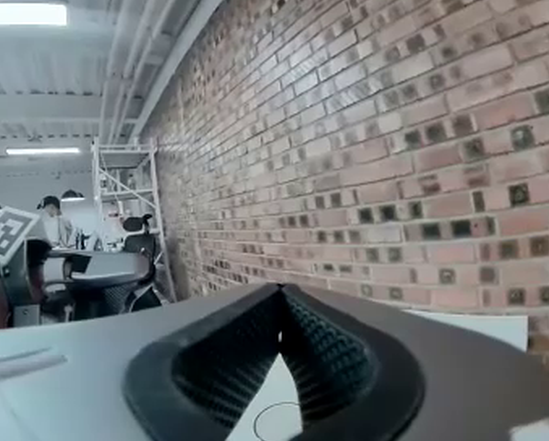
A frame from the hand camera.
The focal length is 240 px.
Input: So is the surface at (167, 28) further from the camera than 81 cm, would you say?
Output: yes
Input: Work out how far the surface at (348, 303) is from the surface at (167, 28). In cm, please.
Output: about 273.1 cm
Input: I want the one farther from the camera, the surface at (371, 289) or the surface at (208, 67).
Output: the surface at (208, 67)
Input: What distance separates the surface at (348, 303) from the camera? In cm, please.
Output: about 9.8 cm
